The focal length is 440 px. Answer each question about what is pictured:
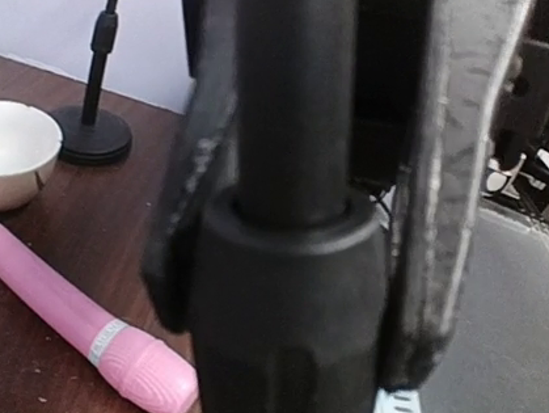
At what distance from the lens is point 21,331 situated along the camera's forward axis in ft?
0.885

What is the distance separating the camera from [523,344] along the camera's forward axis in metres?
0.450

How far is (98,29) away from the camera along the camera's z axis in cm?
39.2

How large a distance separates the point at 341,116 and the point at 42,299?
11.40 inches

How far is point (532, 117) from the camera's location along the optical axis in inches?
4.52

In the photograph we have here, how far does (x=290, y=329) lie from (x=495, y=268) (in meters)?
0.611

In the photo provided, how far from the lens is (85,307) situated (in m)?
0.271

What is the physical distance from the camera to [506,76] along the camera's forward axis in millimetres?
66

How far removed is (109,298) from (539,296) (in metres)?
0.557

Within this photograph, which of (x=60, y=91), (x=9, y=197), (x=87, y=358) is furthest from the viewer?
(x=60, y=91)

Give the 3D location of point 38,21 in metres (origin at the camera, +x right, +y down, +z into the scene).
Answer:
(-0.372, -0.286, 0.584)

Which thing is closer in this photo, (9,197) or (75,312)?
(75,312)

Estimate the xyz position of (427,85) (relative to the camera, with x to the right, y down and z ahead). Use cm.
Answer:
(2.4, -1.9, 6.4)

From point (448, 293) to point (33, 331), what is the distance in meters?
0.304

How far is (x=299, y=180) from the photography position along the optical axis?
0.045 meters

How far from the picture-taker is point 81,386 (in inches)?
10.17

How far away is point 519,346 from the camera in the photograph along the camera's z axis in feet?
1.460

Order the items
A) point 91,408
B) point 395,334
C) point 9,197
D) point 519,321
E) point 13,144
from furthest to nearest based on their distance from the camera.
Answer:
1. point 519,321
2. point 13,144
3. point 9,197
4. point 91,408
5. point 395,334

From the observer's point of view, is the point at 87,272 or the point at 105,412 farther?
the point at 87,272

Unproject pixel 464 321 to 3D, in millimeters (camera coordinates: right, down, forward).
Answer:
(210, 129, 449)

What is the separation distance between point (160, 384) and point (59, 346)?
87 millimetres

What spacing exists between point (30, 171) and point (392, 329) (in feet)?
1.089

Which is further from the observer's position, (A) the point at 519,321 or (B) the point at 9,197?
(A) the point at 519,321
